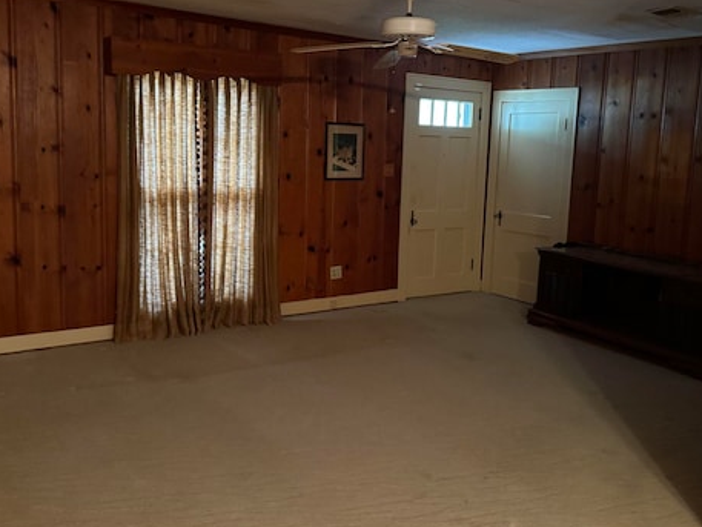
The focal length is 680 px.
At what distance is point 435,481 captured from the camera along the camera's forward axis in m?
3.11

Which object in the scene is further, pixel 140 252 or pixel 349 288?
pixel 349 288

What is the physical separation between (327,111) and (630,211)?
8.91 feet

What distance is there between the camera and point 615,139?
5816 millimetres

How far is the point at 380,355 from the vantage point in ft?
16.1

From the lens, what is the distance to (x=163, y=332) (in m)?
5.12

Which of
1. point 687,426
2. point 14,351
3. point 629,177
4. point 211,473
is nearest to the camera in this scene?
point 211,473

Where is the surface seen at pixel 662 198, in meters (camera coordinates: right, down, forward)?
(2.54, -0.53, 5.51)

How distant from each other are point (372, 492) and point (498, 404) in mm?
1297

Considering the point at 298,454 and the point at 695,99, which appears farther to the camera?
the point at 695,99

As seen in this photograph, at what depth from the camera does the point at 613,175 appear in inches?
230

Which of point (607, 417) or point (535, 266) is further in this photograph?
point (535, 266)

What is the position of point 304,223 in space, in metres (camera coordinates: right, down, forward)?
(-0.40, -0.35, 5.89)

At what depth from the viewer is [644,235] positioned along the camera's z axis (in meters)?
5.66

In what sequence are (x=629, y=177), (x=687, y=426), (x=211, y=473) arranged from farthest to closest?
(x=629, y=177)
(x=687, y=426)
(x=211, y=473)

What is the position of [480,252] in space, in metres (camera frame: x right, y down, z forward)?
(1.35, -0.12, 7.10)

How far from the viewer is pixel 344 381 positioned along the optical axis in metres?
4.34

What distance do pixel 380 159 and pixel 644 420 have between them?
332 centimetres

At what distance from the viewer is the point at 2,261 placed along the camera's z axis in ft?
15.1

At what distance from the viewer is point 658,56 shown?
17.8 ft

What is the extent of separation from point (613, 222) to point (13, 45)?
4.83 m

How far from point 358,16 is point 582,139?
2.48 meters

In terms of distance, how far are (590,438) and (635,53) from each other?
3.51 metres
